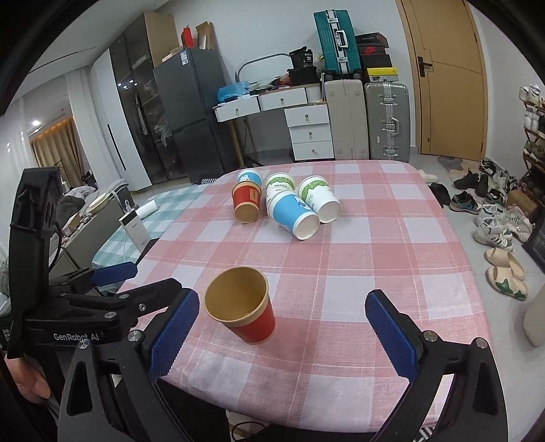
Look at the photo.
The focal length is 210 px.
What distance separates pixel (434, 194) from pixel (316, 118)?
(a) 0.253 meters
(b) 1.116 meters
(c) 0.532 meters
b
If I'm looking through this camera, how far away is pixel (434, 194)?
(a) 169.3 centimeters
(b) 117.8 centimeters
b
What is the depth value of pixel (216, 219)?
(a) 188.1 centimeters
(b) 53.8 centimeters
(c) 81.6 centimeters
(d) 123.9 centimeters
b
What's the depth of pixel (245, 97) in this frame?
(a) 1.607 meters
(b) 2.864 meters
a
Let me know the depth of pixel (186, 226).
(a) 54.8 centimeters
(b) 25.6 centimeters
a
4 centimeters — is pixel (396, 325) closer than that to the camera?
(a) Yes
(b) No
b
